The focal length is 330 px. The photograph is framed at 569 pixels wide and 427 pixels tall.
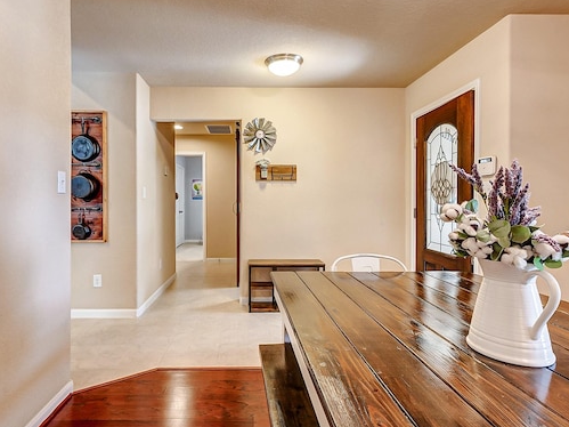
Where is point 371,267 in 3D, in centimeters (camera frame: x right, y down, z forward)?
(60, 38, 236)

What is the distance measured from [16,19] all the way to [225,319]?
2.66m

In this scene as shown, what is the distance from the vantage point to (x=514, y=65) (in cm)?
225

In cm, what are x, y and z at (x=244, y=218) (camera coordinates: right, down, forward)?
(-44, 5, 356)

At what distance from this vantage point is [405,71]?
3208mm

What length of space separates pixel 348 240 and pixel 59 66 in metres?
2.99

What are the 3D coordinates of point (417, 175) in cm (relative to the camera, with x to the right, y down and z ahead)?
(138, -40, 349)

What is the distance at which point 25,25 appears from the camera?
1.43m

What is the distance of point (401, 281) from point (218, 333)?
1728 millimetres

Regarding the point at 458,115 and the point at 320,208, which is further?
the point at 320,208

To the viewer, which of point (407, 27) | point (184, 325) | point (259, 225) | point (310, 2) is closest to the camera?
point (310, 2)

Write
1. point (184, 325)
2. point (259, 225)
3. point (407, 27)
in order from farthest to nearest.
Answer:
point (259, 225), point (184, 325), point (407, 27)

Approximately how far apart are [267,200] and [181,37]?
5.83 feet

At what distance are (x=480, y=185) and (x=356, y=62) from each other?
2.38 meters

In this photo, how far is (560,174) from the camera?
2.31m

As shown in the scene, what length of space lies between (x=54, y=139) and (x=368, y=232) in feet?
9.99

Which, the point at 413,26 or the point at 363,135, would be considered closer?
the point at 413,26

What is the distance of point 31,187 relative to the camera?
4.87ft

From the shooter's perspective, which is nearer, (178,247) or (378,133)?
(378,133)

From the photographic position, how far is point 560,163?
2.31 metres

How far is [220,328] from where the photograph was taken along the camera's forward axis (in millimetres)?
2930

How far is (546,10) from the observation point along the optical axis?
2209 mm

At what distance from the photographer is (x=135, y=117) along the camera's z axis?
122 inches
